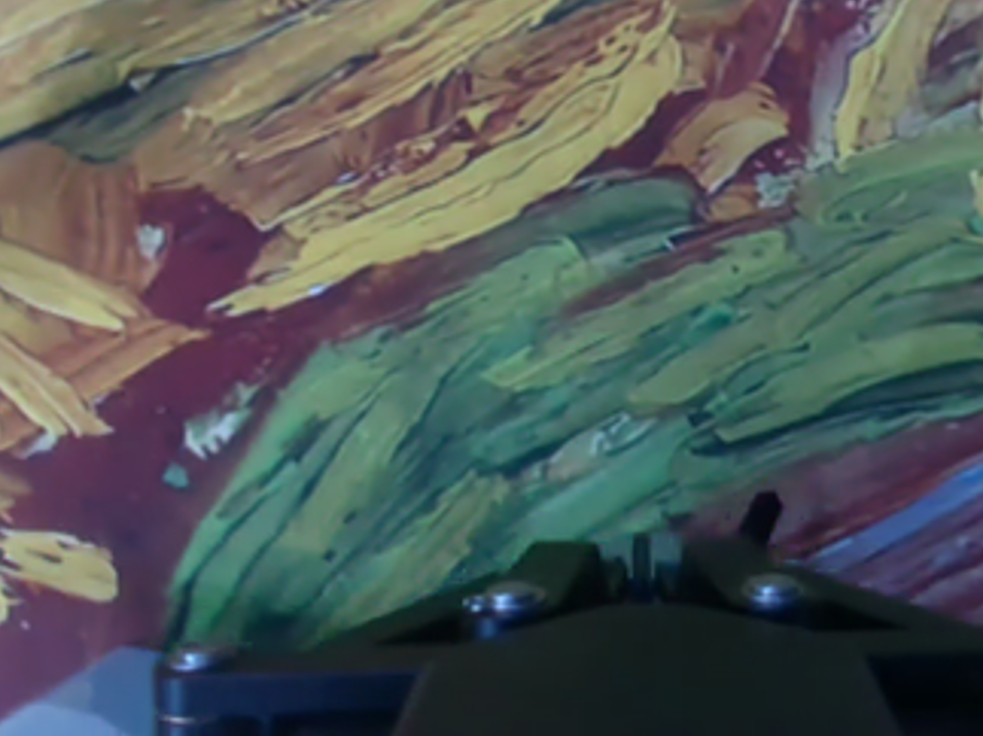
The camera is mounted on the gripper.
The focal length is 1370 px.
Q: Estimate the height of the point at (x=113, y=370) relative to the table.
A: 0.0 inches
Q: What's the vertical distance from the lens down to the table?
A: 10.9 inches
